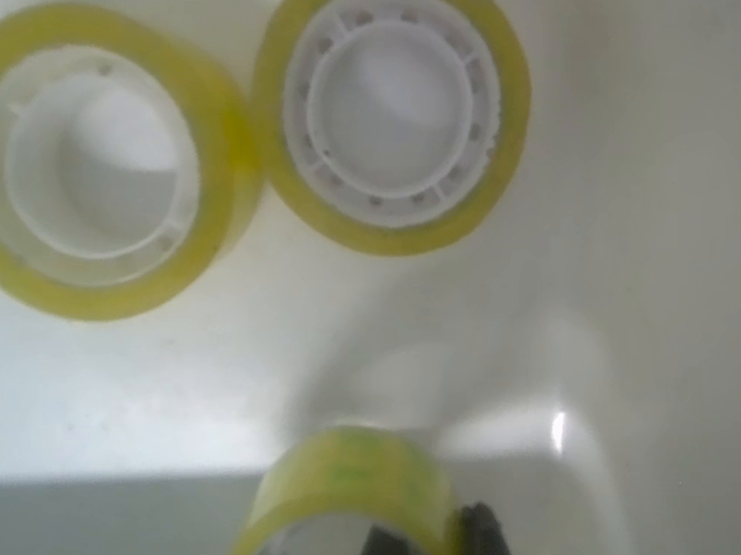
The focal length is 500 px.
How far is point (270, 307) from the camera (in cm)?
10.5
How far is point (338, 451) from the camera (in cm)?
8.8
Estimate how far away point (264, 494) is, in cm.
8.6
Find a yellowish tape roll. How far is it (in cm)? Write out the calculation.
Pixel: (62, 56)
Edges: (28, 304), (152, 29)
Span in the image = √((152 - 28)² + (304 - 29)²) = 302 px
True span ≈ 4.7 cm
Depth = focal length × true span / span in the image = 500 × 4.7 / 302 = 7.8 cm
